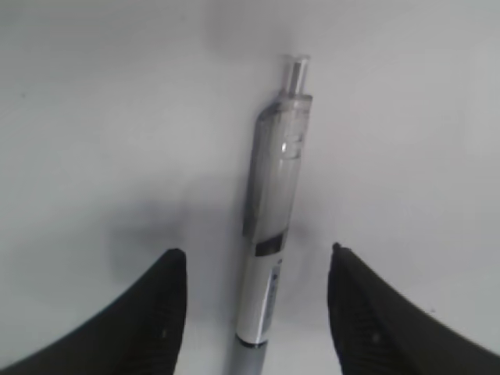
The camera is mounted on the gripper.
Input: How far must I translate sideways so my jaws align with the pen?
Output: right 0.6 cm
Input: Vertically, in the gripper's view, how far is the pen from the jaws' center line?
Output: up 1.9 cm
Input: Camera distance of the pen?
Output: 11.9 cm
